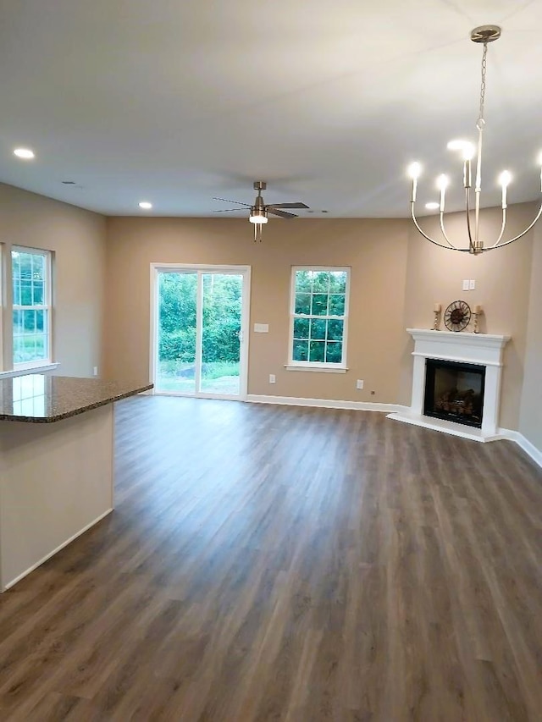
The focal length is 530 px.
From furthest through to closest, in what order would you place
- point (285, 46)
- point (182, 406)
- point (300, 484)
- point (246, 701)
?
point (182, 406) → point (300, 484) → point (285, 46) → point (246, 701)

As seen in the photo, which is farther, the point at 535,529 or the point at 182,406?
the point at 182,406

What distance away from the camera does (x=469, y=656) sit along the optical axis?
2.30 meters

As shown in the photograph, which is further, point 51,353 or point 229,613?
point 51,353

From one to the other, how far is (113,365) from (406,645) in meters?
6.85

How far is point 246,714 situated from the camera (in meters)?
1.93

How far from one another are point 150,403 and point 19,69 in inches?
208

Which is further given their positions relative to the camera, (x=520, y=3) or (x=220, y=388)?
(x=220, y=388)

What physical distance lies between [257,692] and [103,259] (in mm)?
7172

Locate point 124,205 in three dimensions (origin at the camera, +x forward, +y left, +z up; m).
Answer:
(7.09, 1.97, 2.10)

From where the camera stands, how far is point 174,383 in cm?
832

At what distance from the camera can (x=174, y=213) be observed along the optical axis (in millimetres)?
7676

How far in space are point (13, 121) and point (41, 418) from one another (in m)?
2.43

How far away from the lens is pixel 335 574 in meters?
2.98

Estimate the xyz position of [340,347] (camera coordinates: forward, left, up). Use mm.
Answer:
(7766, -1030, 200)

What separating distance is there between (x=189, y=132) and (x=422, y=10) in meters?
2.09

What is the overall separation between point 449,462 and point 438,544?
1972mm

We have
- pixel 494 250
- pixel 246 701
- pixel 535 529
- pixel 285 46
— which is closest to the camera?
pixel 246 701

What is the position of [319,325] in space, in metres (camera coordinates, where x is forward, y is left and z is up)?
(7.83, -0.72, 0.53)

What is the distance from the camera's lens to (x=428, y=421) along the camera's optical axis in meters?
6.88

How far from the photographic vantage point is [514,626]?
2.53 meters

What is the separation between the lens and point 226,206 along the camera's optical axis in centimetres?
694

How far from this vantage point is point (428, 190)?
5.59 meters
